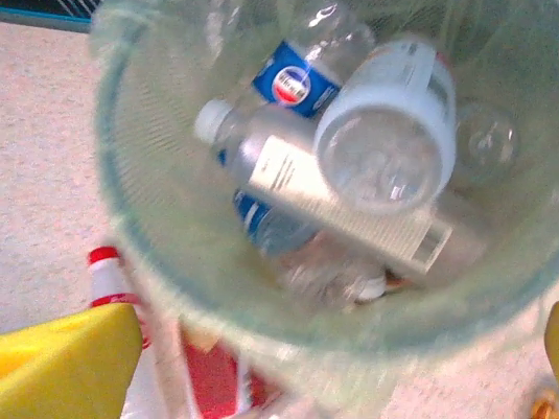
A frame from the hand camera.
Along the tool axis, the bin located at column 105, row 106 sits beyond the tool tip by 5 in.
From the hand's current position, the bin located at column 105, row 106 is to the left.
